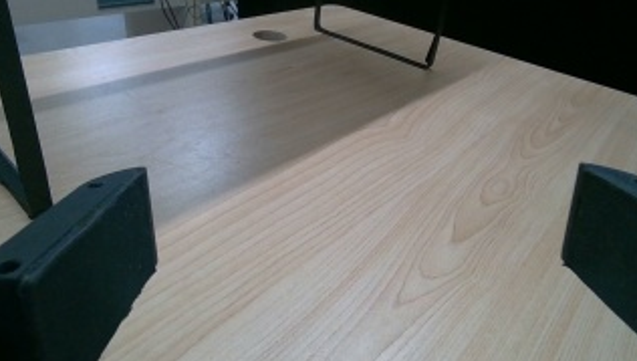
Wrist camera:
In this picture, how far from the camera is the spot at <430, 224>, in cm? Round it. Answer: Maybe 31 centimetres.
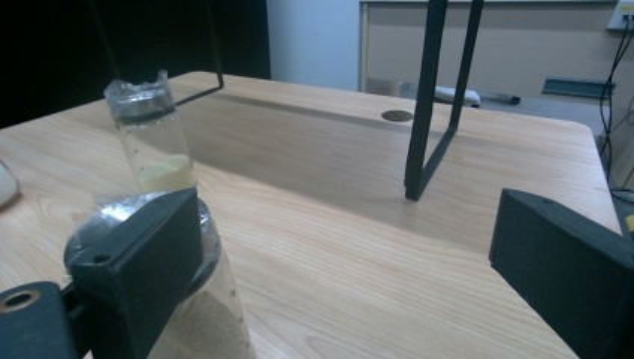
In this picture, how far from the camera is the spot at <564, 165>, in cm? Round it. Answer: Maybe 40 centimetres.
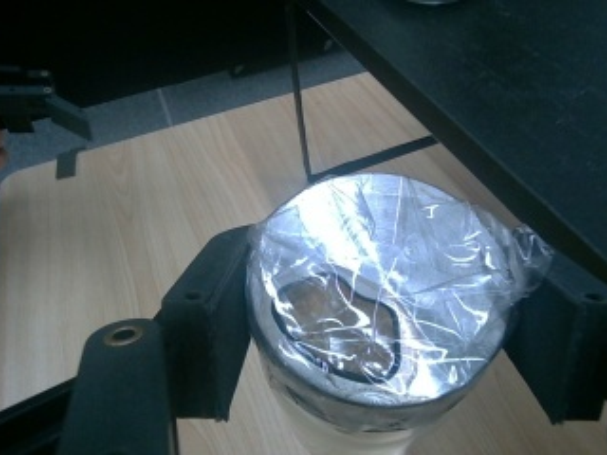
In this picture, how far from the camera is the spot at <357, 232>, in cm? Round it. Answer: Maybe 9 centimetres.
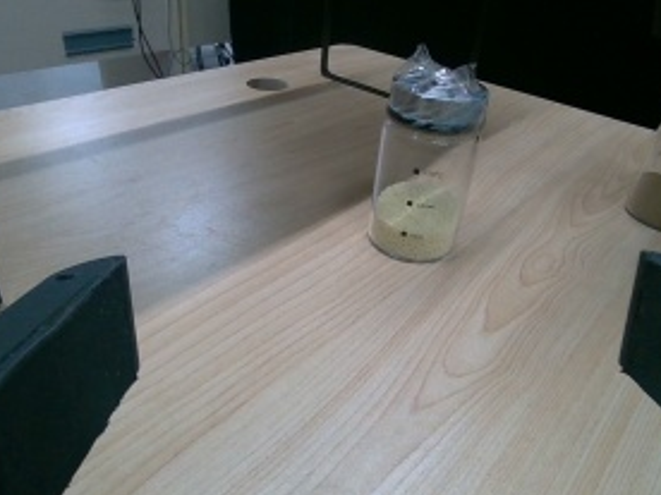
In this picture, how far from the camera is the spot at <283, 266>, in cm? Round it. Answer: Maybe 33 centimetres.
